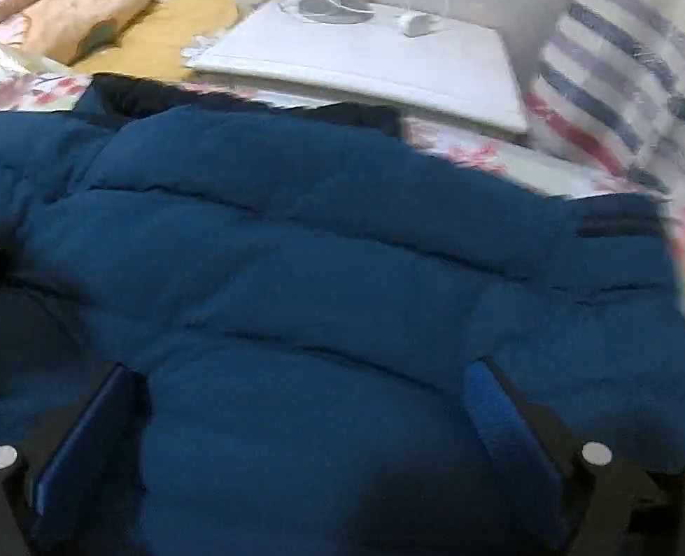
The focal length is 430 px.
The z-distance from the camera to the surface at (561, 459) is 2.8 inches.
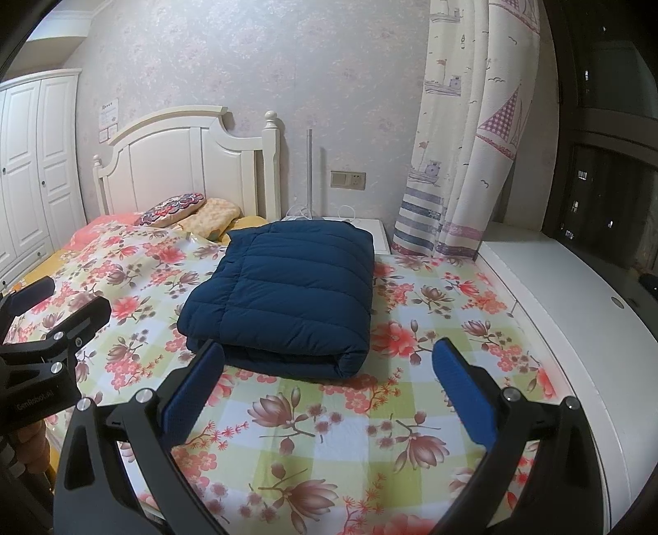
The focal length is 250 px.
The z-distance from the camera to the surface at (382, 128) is 42.1 inches.
